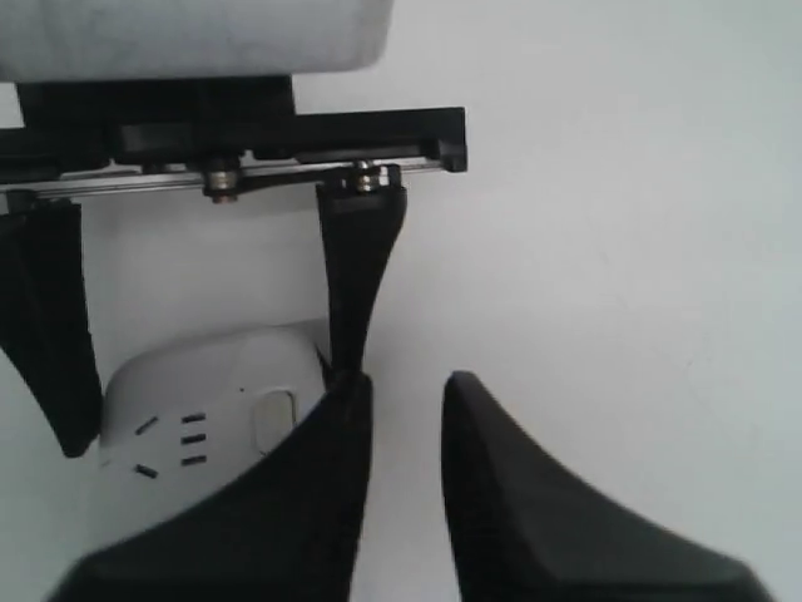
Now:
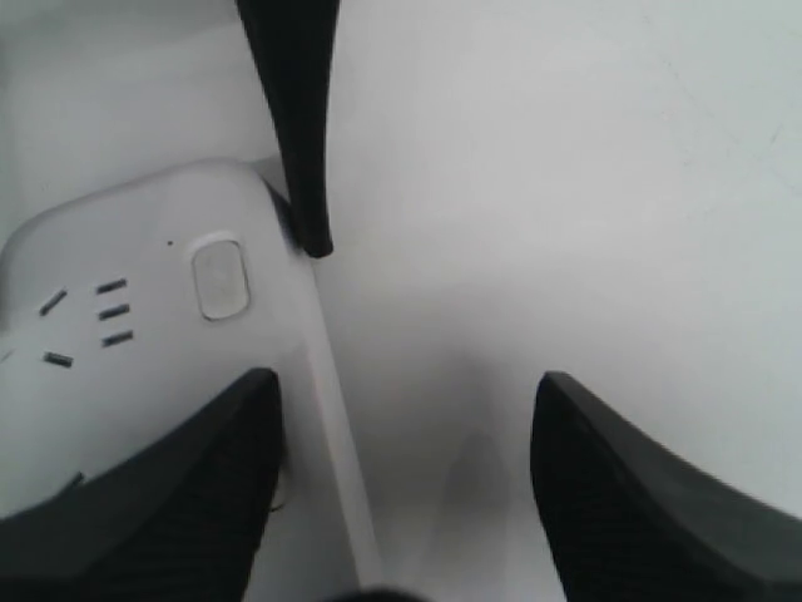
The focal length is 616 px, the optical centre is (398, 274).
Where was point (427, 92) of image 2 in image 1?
[439, 288]
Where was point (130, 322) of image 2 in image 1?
[205, 449]
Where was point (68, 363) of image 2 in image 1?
[153, 475]
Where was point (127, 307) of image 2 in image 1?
[203, 436]
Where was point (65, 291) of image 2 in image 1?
[157, 417]
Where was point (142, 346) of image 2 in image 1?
[211, 465]
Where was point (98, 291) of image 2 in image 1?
[183, 420]
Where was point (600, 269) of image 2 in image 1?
[555, 442]
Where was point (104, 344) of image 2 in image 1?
[183, 463]
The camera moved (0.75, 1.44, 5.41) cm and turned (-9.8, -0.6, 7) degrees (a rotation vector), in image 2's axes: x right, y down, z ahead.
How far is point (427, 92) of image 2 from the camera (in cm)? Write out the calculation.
In image 1: (439, 288)
Lens distortion: small
Without the rotation = (439, 288) rotated by (9.8, 0.6, -7) degrees = (441, 177)
Shift in y = 177 - 92 = 85 px
Pixels from centre = 177 - 274 = -97 px
Depth = (focal length * move down - pixels from centre * move ahead) / shift = (616 * 1.44 - (-97) * 5.41) / 85 = (887.04 - (-524.77)) / 85 = 1411.81 / 85 = 16.6 cm
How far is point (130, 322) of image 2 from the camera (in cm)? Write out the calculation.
In image 1: (205, 449)
Lens distortion: small
Without the rotation = (205, 449) rotated by (9.8, 0.6, -7) degrees = (234, 360)
Shift in x = 234 - 130 = 104 px
Pixels from centre = 234 - 398 = -164 px
Depth = (focal length * move right - pixels from centre * move ahead) / shift = (616 * 0.75 - (-164) * 5.41) / 104 = (462 - (-887.24)) / 104 = 1349.24 / 104 = 13.0 cm
